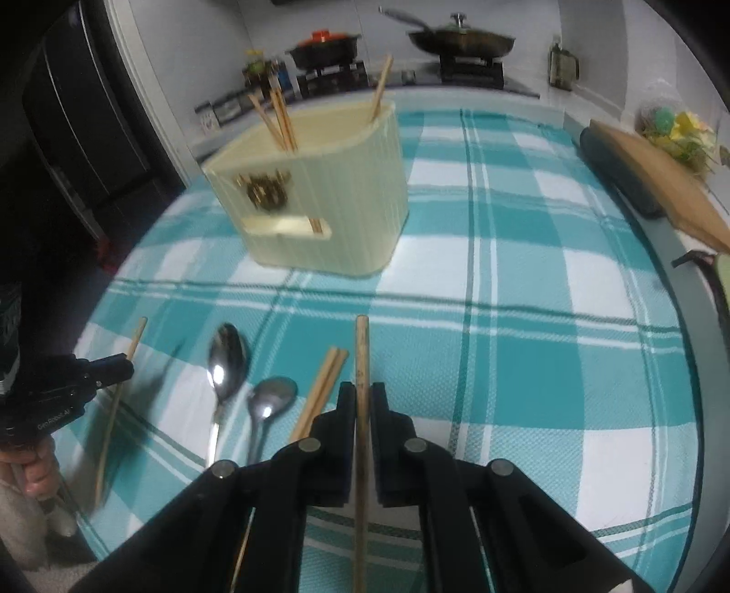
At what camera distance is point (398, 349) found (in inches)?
8.03

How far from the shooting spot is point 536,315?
0.19 m

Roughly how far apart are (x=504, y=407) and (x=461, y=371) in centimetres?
4.0

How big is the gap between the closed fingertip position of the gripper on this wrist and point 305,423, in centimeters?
7.5

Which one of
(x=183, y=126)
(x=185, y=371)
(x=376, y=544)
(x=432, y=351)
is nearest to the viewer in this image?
(x=376, y=544)

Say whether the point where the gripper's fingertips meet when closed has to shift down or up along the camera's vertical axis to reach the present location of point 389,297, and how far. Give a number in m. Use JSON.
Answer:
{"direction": "up", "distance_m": 0.052}

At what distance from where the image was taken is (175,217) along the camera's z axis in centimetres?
44.2

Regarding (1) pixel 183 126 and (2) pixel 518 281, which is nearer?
(2) pixel 518 281

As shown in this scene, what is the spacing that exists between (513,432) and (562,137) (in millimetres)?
585

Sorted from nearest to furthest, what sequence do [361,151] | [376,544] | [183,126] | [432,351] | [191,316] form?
[376,544]
[361,151]
[432,351]
[191,316]
[183,126]

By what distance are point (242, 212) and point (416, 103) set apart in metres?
0.49

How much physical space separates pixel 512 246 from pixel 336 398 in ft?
0.69

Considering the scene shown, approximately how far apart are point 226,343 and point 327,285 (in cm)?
10.3

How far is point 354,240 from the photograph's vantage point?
21.4 cm

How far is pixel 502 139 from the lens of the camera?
0.38 meters

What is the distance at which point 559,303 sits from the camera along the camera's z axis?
0.19 m

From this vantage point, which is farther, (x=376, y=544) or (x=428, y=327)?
(x=428, y=327)

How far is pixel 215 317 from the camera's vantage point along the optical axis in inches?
10.28

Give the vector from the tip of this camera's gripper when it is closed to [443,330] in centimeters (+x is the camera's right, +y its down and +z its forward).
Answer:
(6.1, -2.6, 7.6)

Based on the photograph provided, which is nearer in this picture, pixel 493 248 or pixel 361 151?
pixel 361 151

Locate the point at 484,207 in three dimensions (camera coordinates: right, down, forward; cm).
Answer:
(13.9, -12.0, 27.4)

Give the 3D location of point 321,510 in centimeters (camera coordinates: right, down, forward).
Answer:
(-2.5, 12.5, 14.8)

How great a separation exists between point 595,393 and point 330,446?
0.20 meters

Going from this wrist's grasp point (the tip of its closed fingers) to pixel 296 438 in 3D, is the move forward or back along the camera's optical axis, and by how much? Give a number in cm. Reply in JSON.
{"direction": "forward", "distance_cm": 4.5}

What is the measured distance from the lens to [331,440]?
0.258ft

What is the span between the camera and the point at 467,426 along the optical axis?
0.16 meters

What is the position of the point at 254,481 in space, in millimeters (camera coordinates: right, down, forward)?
(-28, 44, 61)
